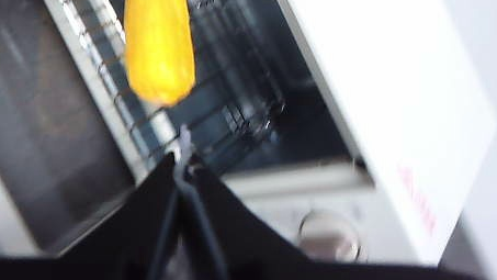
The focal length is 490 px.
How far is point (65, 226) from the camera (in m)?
0.355
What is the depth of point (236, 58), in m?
0.484
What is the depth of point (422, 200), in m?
0.291
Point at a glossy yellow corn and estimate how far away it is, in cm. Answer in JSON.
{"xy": [158, 36], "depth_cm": 30.3}
